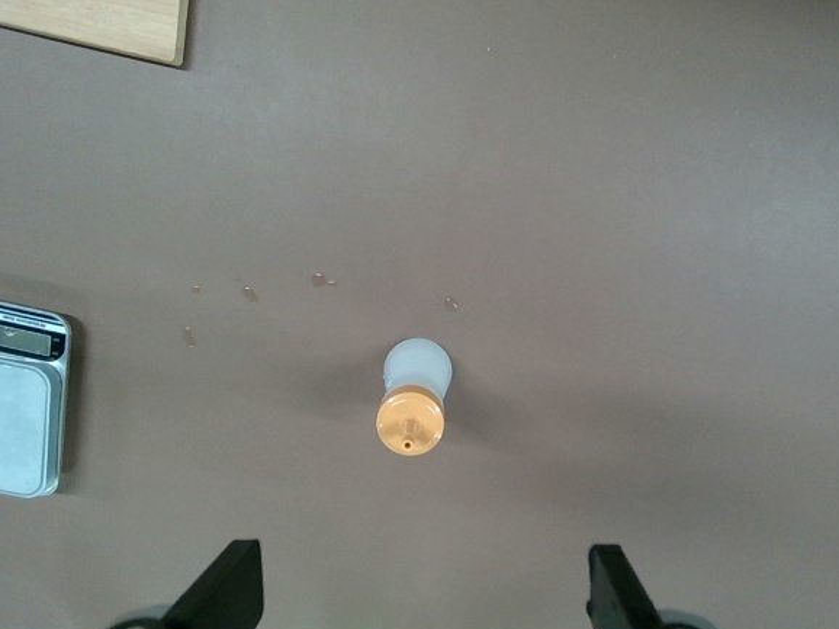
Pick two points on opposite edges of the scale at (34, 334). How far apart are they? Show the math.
Real size: about 19.4 cm
Edge pixels: (35, 310), (35, 496)
Apparent size = 496 - 310 = 186 px
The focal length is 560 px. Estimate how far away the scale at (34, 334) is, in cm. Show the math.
Distance = focal length * real size / apparent size = 560 * 19.4 / 186 = 58.4 cm
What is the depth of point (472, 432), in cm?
61.0
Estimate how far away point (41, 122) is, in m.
0.532
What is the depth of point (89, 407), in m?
0.597
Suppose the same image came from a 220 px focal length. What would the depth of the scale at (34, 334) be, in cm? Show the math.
Distance = focal length * real size / apparent size = 220 * 19.4 / 186 = 22.9 cm
